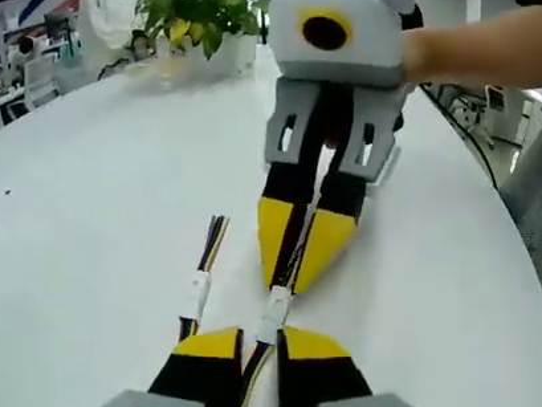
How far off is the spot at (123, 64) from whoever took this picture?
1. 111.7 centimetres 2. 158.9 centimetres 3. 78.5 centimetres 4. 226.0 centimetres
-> 1
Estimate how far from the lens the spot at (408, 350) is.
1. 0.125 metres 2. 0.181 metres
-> 1
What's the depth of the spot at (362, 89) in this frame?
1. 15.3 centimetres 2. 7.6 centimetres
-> 1
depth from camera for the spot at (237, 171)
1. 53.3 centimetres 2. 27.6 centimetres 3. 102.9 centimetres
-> 2
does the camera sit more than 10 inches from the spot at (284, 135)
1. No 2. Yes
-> 1
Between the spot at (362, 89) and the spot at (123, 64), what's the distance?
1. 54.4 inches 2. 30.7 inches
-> 1
